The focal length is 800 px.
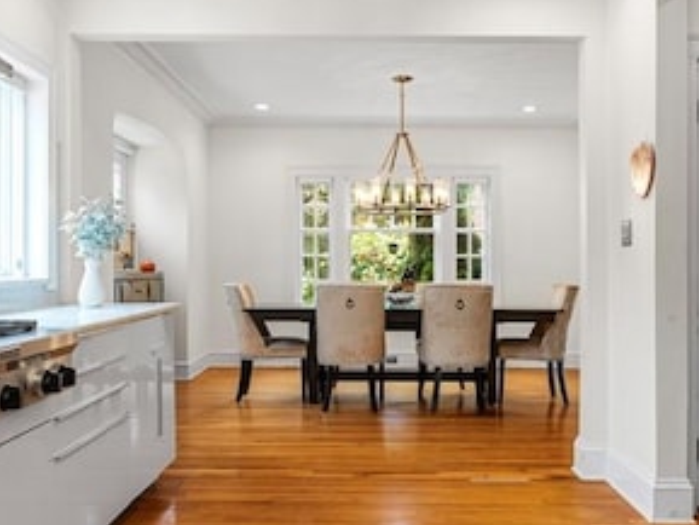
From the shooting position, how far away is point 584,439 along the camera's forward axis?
4.13 meters

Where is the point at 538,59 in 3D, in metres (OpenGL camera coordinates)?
(1.45, 1.54, -5.99)

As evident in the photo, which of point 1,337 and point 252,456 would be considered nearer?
point 1,337

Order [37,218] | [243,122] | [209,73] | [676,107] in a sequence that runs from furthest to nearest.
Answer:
[243,122]
[209,73]
[37,218]
[676,107]

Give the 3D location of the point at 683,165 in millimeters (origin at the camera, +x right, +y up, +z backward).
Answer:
(1447, 419, -3335)

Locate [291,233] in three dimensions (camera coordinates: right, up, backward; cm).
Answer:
(-60, 32, -888)

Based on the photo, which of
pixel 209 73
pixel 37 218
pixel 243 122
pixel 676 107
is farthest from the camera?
pixel 243 122

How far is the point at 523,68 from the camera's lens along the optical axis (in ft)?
20.7

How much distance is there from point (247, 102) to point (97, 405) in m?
5.24

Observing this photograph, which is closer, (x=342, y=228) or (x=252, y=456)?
(x=252, y=456)

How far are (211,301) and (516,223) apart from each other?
11.2 ft

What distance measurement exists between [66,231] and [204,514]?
1.51 m

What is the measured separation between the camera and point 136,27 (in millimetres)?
4304

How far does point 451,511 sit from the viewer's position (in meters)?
3.54

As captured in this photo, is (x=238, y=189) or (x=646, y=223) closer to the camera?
(x=646, y=223)

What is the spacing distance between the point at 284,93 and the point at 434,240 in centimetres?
250

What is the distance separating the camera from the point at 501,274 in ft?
28.7

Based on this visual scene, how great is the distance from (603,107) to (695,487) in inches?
76.6

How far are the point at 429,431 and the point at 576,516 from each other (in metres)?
1.95

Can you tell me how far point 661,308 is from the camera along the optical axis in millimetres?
3338

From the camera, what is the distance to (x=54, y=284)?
4.10 metres

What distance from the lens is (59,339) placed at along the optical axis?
8.43 ft

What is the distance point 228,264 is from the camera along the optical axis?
8921 millimetres
